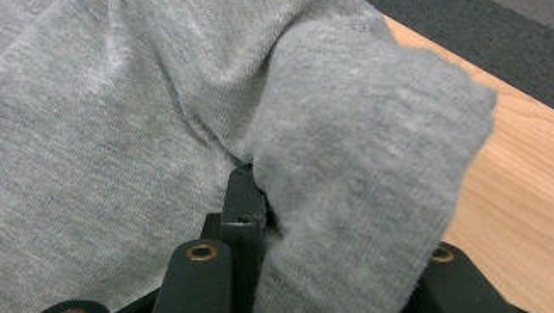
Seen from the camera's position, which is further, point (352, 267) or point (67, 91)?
point (67, 91)

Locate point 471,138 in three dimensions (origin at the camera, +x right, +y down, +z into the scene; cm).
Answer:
(3.4, -0.3, 6.5)

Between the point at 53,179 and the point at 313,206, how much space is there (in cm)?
8.5

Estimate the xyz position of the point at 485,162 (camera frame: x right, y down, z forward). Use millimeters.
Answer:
(183, 6, 329)

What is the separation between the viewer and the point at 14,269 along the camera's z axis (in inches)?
3.92

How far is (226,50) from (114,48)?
4.1cm

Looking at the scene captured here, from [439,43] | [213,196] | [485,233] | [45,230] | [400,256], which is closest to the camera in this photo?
[400,256]

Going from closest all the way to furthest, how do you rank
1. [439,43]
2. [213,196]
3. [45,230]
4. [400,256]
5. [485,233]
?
1. [400,256]
2. [45,230]
3. [213,196]
4. [485,233]
5. [439,43]

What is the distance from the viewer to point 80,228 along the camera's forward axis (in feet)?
0.36

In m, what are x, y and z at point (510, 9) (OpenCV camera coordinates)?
(0.788, -0.496, 1.286)

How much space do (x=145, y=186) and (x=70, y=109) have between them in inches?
1.35

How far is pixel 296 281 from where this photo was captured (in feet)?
0.23

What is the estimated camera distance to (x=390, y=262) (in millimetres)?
63

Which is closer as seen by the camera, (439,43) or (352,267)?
(352,267)

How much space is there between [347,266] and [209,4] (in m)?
0.10

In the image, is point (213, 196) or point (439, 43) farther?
point (439, 43)

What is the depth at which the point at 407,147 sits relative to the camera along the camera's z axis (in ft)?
0.21

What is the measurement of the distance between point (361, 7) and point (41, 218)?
0.371 ft

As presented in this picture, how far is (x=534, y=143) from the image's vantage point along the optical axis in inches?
13.25

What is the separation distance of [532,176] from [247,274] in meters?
0.33

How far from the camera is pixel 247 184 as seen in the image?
0.320ft

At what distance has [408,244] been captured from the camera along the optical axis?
6.2 centimetres

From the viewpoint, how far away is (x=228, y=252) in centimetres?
7.1
